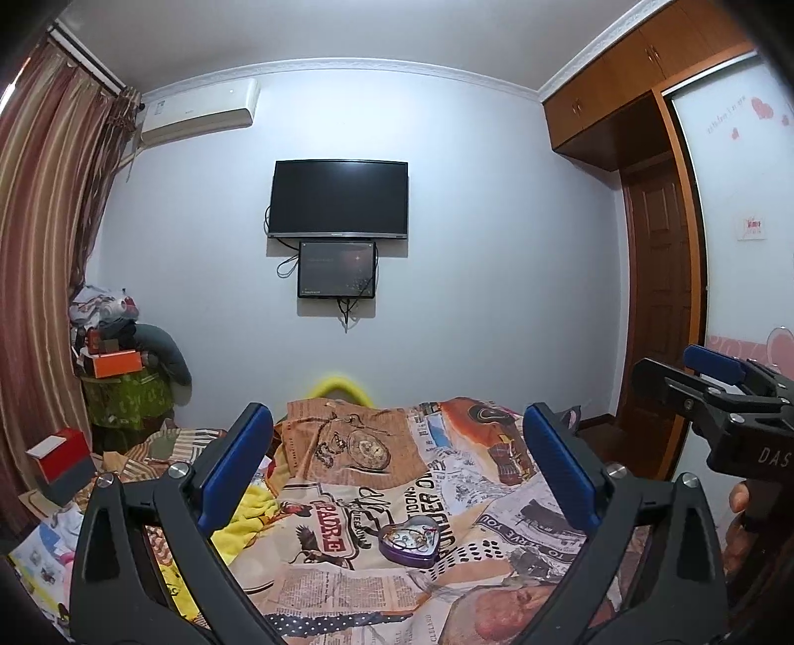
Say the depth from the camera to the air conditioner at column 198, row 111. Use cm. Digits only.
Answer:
121.6
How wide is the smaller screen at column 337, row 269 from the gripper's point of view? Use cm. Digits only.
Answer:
38.9
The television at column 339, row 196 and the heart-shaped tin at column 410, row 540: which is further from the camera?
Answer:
television
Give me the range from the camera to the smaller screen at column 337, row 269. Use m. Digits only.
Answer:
1.506
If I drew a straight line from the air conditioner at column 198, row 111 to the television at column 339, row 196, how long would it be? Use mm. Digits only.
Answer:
1119
